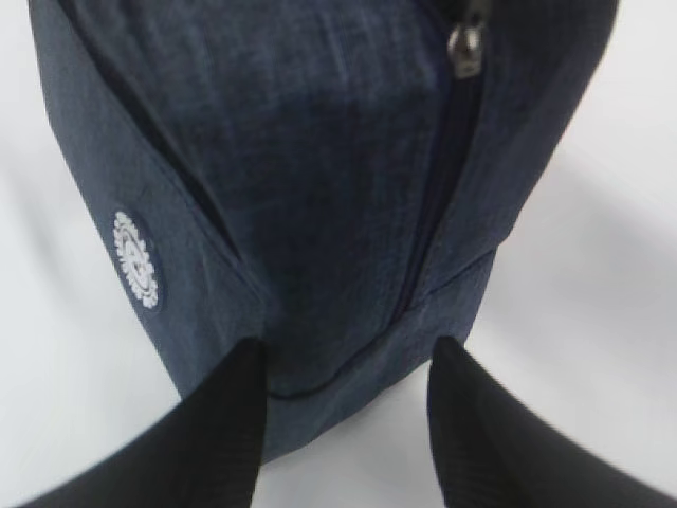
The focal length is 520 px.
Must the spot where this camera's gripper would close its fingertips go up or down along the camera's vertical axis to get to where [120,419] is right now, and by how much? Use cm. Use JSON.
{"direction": "down", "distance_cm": 4.7}

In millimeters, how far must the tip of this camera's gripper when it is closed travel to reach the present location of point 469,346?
150

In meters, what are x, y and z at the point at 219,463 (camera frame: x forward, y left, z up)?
(0.080, 0.018, -0.034)

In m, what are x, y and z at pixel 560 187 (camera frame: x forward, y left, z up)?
(0.306, -0.130, 0.029)

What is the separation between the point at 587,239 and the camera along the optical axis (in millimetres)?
290

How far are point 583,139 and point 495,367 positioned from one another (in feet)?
0.536

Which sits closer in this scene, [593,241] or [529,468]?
[529,468]

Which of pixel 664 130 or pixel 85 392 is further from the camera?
pixel 664 130

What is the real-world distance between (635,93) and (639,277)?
0.137 m

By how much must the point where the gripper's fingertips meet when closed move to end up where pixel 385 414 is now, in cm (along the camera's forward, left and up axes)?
(11.9, -1.9, -4.6)

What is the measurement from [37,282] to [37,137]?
0.097 meters

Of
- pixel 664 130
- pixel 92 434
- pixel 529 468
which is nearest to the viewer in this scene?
pixel 529 468

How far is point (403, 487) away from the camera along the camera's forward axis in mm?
226

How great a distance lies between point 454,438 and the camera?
0.097 m

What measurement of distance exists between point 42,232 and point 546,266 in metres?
0.270

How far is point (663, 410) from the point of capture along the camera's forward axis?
24.6 cm

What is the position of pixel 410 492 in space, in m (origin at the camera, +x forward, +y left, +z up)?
(0.225, -0.031, -0.109)

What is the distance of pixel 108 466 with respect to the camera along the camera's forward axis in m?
0.071

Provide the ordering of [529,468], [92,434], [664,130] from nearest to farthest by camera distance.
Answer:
[529,468] → [92,434] → [664,130]

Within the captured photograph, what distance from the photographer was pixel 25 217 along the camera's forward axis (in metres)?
0.286

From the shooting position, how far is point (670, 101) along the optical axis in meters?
0.343

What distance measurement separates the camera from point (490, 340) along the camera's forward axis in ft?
0.848

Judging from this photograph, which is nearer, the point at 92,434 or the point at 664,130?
the point at 92,434

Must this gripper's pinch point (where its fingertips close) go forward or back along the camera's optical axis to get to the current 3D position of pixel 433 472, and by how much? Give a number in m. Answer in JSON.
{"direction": "forward", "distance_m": 0.109}

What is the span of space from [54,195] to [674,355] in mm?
337

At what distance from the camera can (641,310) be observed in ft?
0.890

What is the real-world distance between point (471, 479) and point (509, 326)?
0.611 ft
